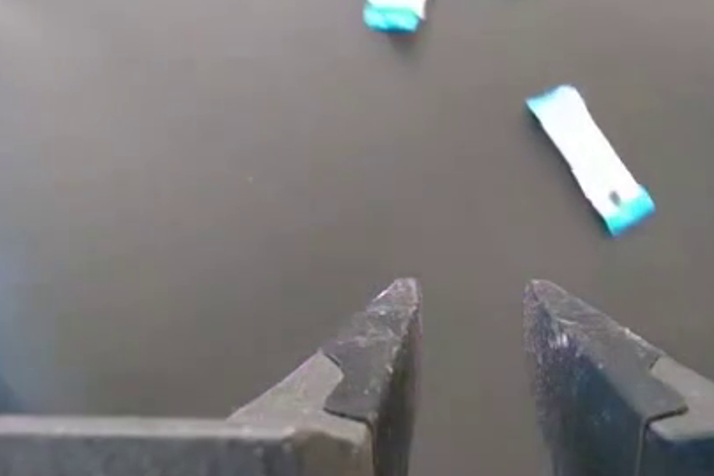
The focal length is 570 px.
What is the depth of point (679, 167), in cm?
39.1
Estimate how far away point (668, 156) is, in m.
0.391
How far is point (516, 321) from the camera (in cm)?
34.8
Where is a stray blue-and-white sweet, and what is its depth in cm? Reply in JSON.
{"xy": [621, 199], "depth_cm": 37.0}
